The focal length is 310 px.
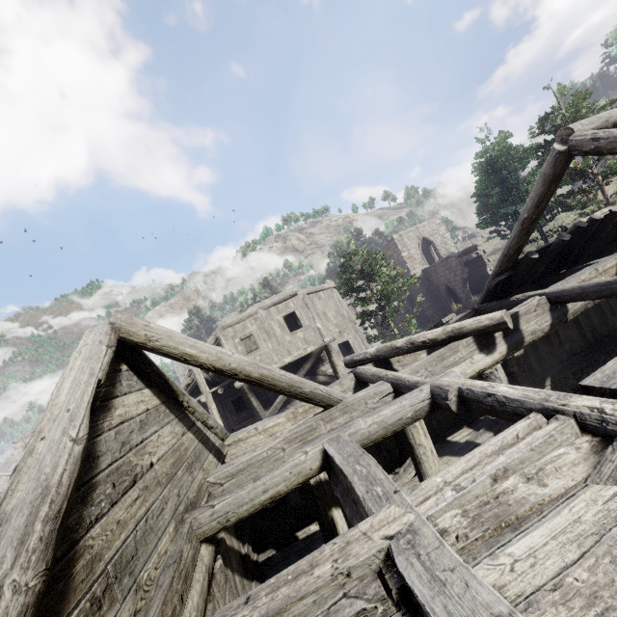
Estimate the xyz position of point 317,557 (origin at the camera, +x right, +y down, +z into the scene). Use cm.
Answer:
(8, 211, 262)

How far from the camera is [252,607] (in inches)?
94.0

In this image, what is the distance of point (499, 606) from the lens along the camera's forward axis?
65.1 inches

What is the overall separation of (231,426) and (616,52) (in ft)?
355

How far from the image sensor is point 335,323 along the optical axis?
17.9 metres

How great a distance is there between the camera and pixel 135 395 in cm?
472

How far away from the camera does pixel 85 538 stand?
268 centimetres

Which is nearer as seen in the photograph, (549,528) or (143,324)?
(549,528)

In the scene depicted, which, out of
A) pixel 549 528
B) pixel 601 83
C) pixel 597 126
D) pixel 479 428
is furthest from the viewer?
pixel 601 83

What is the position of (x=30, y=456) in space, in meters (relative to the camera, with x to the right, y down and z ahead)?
(-2.22, 1.18, 2.47)

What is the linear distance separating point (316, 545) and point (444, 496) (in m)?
6.65

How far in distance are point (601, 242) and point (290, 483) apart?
12479mm

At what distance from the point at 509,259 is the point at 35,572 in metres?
10.1

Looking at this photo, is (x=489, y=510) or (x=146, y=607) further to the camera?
(x=146, y=607)

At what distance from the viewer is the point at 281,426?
28.2ft

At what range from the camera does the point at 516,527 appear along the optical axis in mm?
2227

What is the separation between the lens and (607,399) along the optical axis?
2.74 metres

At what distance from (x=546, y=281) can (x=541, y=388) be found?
3475 mm

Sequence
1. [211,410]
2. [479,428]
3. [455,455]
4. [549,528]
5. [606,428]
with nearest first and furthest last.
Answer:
[549,528], [606,428], [455,455], [479,428], [211,410]

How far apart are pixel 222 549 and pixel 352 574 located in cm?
426

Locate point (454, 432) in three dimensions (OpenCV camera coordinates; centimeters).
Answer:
(448, 380, 947)

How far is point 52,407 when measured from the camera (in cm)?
295

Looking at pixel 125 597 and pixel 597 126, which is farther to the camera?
pixel 597 126
